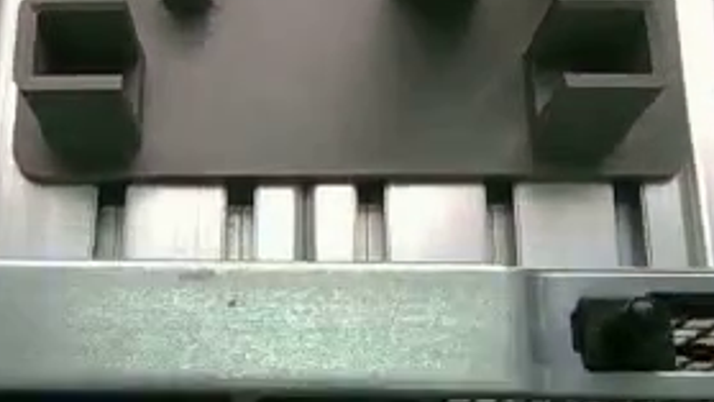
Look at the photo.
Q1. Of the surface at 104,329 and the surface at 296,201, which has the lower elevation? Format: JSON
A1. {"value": "surface at 296,201"}

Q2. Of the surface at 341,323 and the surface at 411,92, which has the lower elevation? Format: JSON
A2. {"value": "surface at 411,92"}

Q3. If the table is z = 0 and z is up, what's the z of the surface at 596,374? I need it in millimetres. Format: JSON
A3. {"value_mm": 167}

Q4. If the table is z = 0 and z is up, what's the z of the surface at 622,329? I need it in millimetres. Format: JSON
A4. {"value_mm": 168}

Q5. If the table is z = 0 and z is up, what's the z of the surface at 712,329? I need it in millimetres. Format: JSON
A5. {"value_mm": 167}

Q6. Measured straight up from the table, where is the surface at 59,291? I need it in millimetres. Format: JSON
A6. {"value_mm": 169}

